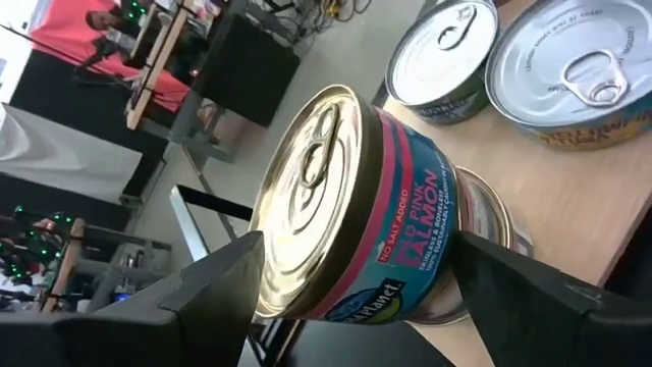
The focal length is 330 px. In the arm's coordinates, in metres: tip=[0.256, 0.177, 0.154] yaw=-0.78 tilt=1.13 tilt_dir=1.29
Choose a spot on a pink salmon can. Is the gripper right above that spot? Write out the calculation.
Pink salmon can: pixel (409, 204)
Spot straight below the gripper: (359, 244)
Gap right in the image ≈ 0.021 m
Gap up in the image ≈ 0.008 m
Image right, in the arm's axes = (cos(yaw), sin(yaw)) = (cos(-0.78), sin(-0.78)) = (0.711, -0.703)
Image up, in the arm's axes = (-sin(yaw), cos(yaw)) = (0.703, 0.711)
Move = gap right × image right + gap up × image up = 0.021 × (0.711, -0.703) + 0.008 × (0.703, 0.711) = (0.021, -0.009) m
Target = tip + move = (0.256, 0.177) + (0.021, -0.009) = (0.277, 0.168) m
Distance to move = √(0.021² + (-0.009)²) = 0.023 m
Lined up (within 0.02 m)? 0.023 ≥ 0.02, so no
